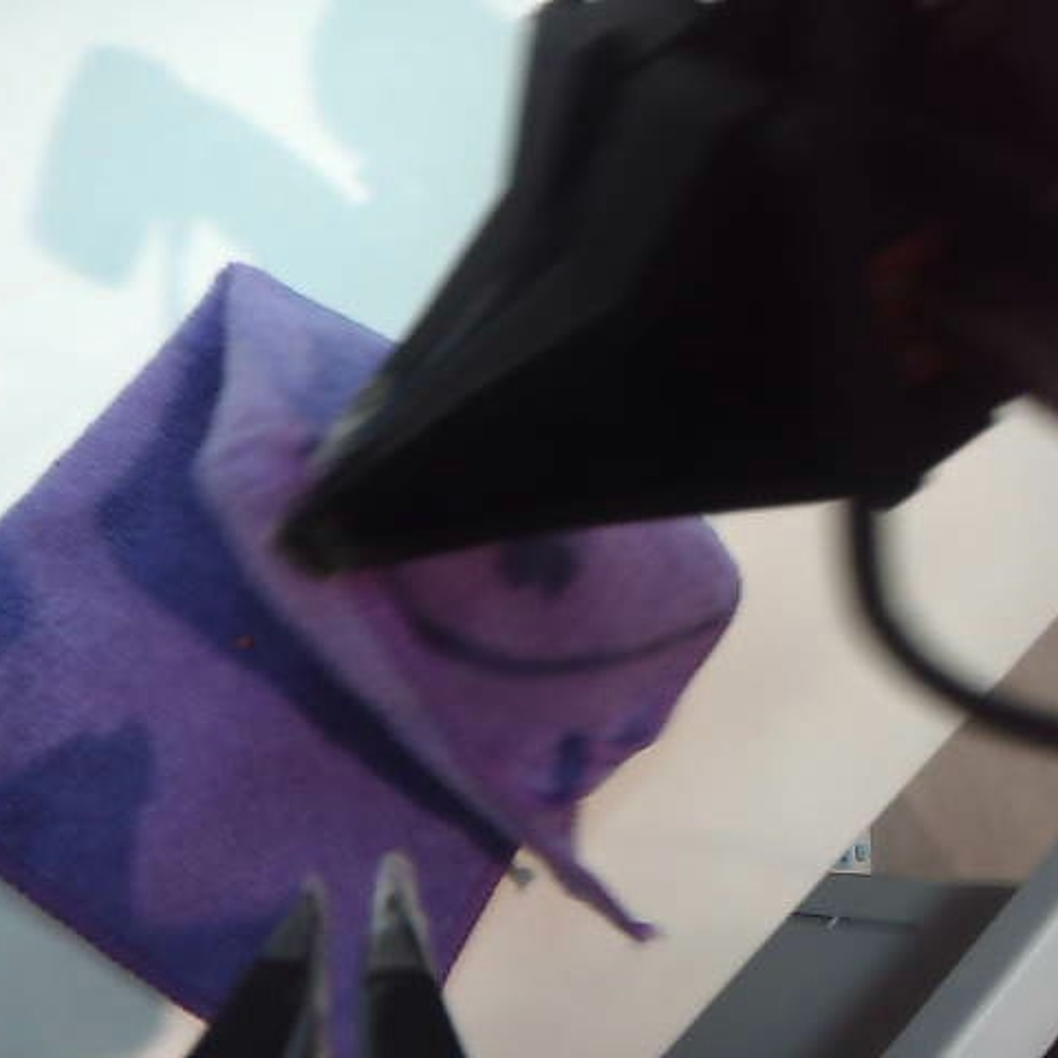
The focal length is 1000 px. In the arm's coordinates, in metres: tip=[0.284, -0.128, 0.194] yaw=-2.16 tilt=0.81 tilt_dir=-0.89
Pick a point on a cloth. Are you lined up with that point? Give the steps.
Cloth: pixel (157, 726)
Spot straight below the gripper: (212, 847)
Offset right in the picture ≈ -0.016 m
Offset up in the picture ≈ 0.027 m
Picture right, in the arm's axes = (cos(yaw), sin(yaw)) = (cos(-2.16), sin(-2.16)) = (-0.556, -0.831)
Picture up, in the arm's axes = (-sin(yaw), cos(yaw)) = (0.831, -0.556)
Move = offset right × picture right + offset up × picture up = -0.016 × (-0.556, -0.831) + 0.027 × (0.831, -0.556) = (0.031, -0.002) m
Goal = tip + move = (0.284, -0.128) + (0.031, -0.002) = (0.315, -0.130) m
Length of the move = √(0.031² + (-0.002)²) = 0.031 m
Lined up (within 0.02 m)? 0.031 ≥ 0.02, so no
